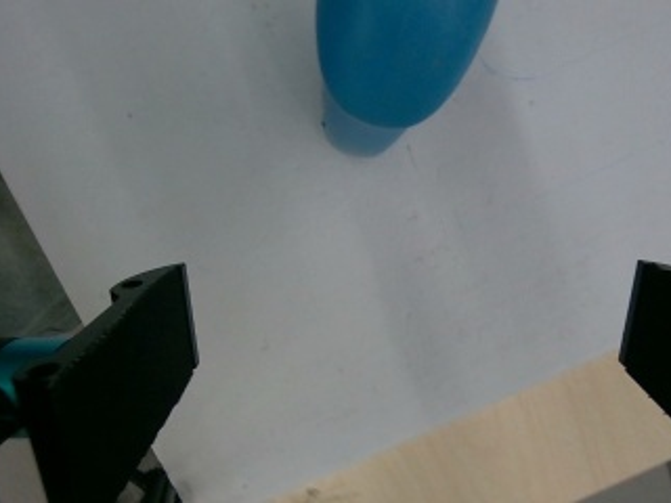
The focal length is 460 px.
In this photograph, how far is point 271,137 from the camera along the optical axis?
0.286 meters

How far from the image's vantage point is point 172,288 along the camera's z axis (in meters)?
0.091

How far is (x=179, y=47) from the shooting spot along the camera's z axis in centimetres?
28.0

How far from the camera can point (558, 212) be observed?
0.292 meters

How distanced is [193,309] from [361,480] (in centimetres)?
16.5

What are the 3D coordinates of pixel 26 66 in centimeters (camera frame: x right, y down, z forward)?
(-18.6, -11.2, 28.1)

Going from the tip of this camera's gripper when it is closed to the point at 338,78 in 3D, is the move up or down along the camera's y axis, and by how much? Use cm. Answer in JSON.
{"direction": "up", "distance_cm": 5.8}

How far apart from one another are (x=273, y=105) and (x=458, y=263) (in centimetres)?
15.4

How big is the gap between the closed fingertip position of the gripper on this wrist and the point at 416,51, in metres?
0.062

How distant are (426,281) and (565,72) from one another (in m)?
0.161

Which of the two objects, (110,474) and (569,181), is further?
(569,181)

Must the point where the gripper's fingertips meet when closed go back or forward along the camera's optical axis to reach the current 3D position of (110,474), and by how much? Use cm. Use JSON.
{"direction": "back", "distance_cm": 4.2}

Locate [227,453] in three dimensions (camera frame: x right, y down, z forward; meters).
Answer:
(-0.072, 0.136, 0.310)

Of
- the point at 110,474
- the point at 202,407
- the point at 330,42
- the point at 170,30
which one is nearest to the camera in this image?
the point at 110,474

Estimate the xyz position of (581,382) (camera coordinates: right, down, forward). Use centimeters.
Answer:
(17.2, 9.1, 30.8)

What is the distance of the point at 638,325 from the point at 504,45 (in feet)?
0.804

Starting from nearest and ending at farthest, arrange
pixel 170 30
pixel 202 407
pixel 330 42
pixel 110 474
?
pixel 110 474 < pixel 330 42 < pixel 170 30 < pixel 202 407

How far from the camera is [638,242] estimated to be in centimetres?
29.5

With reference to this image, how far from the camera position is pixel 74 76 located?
282 mm

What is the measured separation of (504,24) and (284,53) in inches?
5.47

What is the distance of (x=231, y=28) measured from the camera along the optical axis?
27.9 centimetres

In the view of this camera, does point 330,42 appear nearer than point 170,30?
Yes

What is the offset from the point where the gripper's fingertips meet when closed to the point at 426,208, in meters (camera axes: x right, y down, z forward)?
(0.045, -0.034, 0.180)

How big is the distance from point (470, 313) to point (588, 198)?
0.108m

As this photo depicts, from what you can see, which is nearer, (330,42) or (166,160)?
(330,42)

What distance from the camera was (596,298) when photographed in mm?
299

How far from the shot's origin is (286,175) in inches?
11.36
